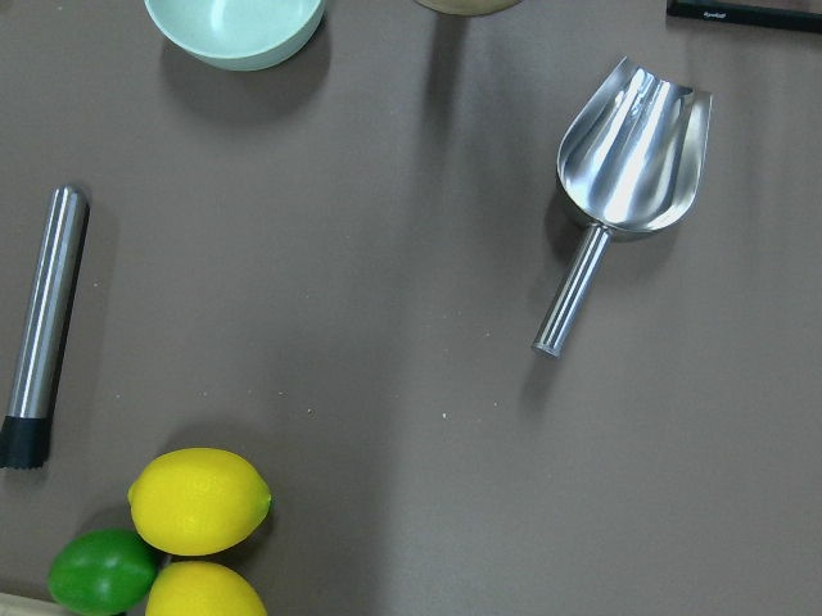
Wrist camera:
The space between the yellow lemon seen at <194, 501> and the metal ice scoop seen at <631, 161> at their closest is 20 cm.
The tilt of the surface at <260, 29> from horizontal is 1 deg.
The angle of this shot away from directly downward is 8 deg.
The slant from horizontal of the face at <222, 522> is 31 deg.
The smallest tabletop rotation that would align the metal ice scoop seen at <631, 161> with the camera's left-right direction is 67 deg.
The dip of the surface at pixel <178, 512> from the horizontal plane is 4 deg.
